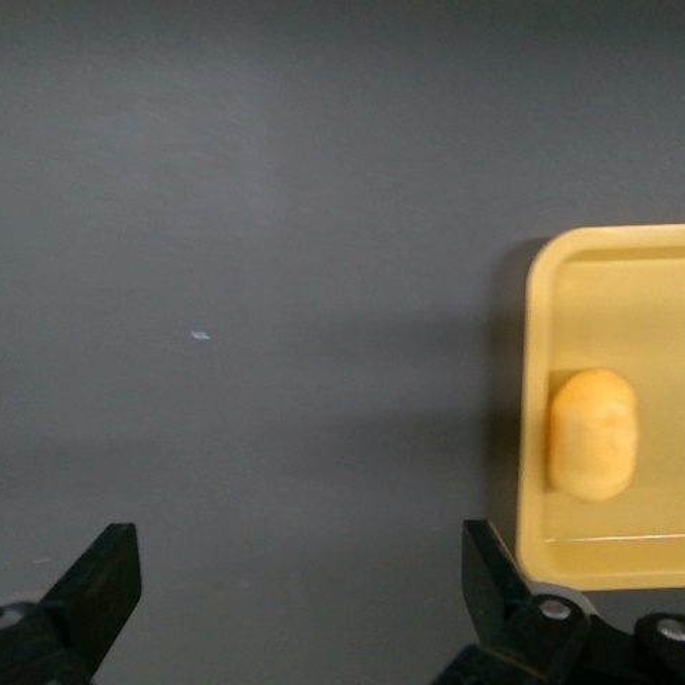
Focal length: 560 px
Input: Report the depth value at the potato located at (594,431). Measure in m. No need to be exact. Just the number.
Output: 0.35
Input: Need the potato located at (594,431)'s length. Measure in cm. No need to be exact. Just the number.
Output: 9
